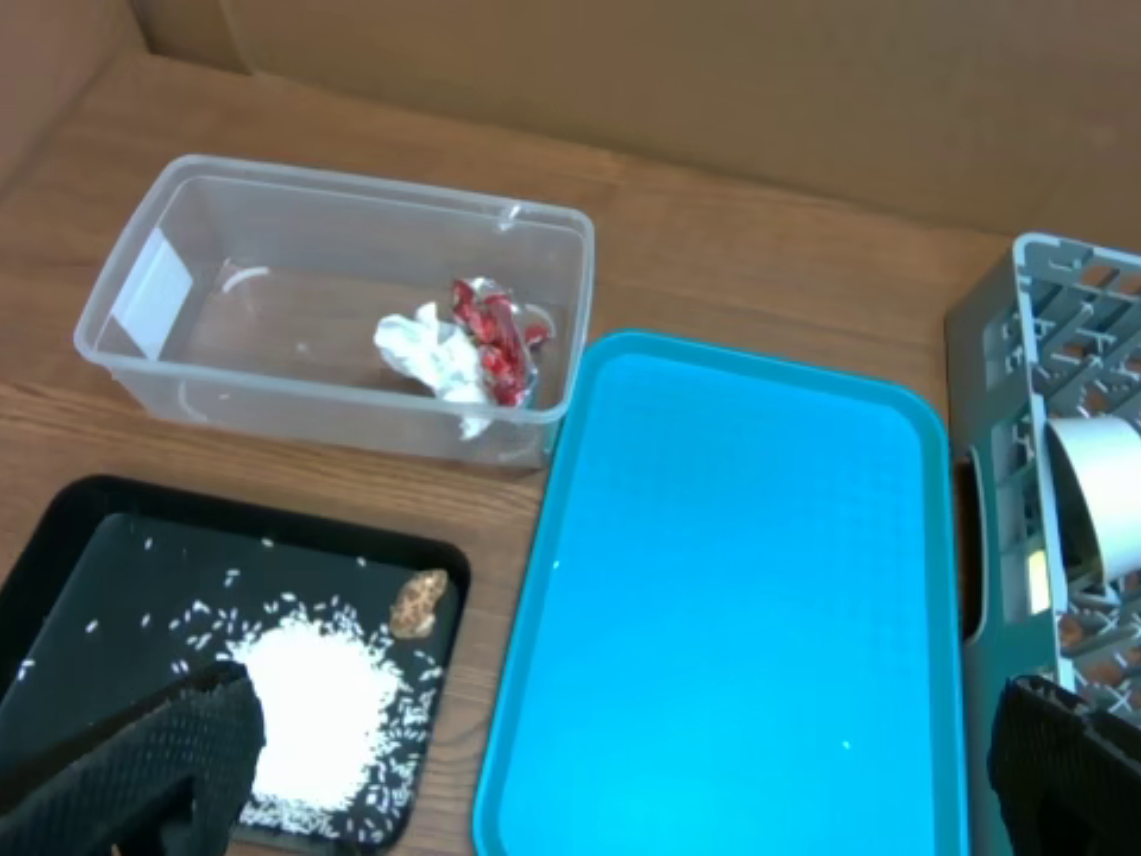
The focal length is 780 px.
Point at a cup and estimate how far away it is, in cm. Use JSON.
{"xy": [1108, 479], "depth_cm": 47.9}
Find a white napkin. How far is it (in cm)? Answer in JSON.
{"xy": [426, 348], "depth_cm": 55.1}
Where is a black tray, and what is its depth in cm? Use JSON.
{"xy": [153, 538], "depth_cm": 51.4}
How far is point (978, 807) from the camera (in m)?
0.485
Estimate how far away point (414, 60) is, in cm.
71.6
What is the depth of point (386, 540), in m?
0.509
